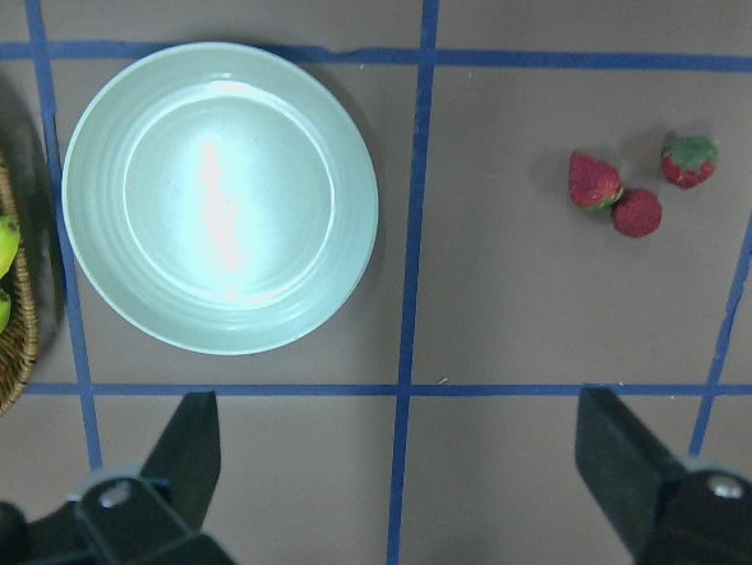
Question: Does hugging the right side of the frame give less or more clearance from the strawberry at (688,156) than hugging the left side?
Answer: less

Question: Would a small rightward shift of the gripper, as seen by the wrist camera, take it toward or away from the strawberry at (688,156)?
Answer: toward

